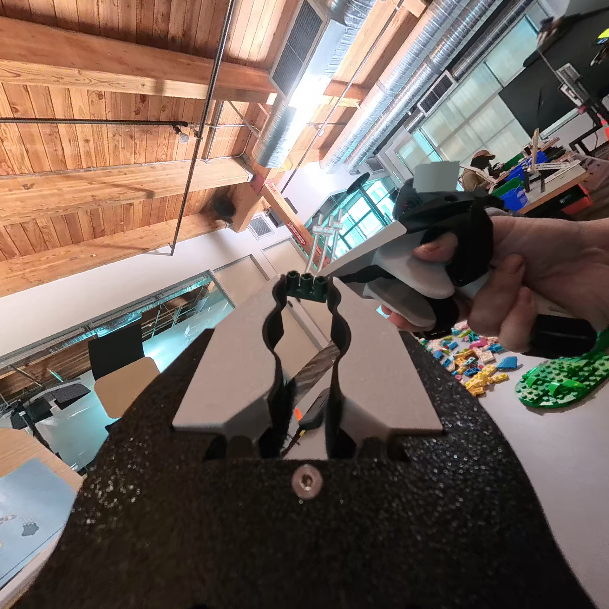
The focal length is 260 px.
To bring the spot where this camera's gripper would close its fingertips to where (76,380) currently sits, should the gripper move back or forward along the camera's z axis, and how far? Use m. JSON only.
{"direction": "forward", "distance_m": 1.301}

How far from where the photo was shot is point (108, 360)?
4.521 ft

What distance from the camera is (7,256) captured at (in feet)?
9.819

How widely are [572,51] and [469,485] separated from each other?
6.246m

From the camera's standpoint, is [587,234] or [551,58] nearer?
[587,234]

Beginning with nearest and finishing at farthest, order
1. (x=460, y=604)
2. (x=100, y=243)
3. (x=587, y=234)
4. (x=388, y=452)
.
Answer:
(x=460, y=604) < (x=388, y=452) < (x=587, y=234) < (x=100, y=243)

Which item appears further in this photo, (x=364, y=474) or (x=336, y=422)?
(x=336, y=422)

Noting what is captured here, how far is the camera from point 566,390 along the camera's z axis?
0.841 ft

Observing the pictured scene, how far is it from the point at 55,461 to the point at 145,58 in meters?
2.885

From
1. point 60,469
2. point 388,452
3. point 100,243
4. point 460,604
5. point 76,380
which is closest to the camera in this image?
point 460,604

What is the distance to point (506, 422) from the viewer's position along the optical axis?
0.900 ft

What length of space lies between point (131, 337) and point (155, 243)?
313.8 cm

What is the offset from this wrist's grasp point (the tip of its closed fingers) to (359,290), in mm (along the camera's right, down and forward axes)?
(39, 5, 29)

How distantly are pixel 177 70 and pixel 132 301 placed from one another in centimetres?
280.9

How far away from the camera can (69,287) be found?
3.315 m

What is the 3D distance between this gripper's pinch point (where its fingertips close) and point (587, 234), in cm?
17.2

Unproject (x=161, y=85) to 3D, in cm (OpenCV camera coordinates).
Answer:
(-117.1, -179.9, 209.9)

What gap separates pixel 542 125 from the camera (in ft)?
13.526

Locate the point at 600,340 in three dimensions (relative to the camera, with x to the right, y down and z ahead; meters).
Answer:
(0.316, 0.039, 0.273)

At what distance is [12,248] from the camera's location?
2943mm

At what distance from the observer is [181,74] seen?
220.7 centimetres

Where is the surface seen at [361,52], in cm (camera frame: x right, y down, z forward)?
(85.7, -376.8, 382.6)

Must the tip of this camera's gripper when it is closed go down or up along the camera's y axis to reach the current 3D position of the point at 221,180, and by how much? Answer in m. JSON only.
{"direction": "up", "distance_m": 1.763}

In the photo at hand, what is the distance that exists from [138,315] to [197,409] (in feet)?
14.887

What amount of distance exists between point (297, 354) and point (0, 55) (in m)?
4.407

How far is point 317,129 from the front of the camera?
15.775 ft

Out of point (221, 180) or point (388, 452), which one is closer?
point (388, 452)
